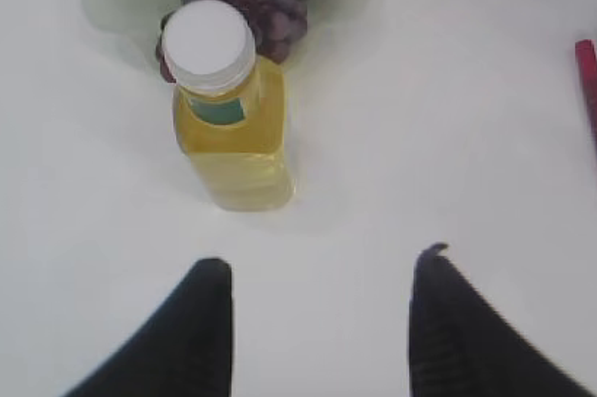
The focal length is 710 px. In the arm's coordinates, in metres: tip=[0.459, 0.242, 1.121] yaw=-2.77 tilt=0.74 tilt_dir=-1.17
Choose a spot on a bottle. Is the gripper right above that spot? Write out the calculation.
Bottle: at (228, 107)
Spot straight below the gripper: (329, 375)
Offset right in the image ≈ -0.049 m
Offset up in the image ≈ 0.117 m
Image right, in the arm's axes = (cos(yaw), sin(yaw)) = (cos(-2.77), sin(-2.77)) = (-0.932, -0.363)
Image up, in the arm's axes = (-sin(yaw), cos(yaw)) = (0.363, -0.932)
Move = offset right × image right + offset up × image up = -0.049 × (-0.932, -0.363) + 0.117 × (0.363, -0.932) = (0.088, -0.091) m
New position = tip + move = (0.459, 0.242) + (0.088, -0.091) = (0.547, 0.151) m
Length of the move = √(0.088² + (-0.091)²) = 0.127 m
Lined up (within 0.02 m)? 0.127 ≥ 0.02, so no
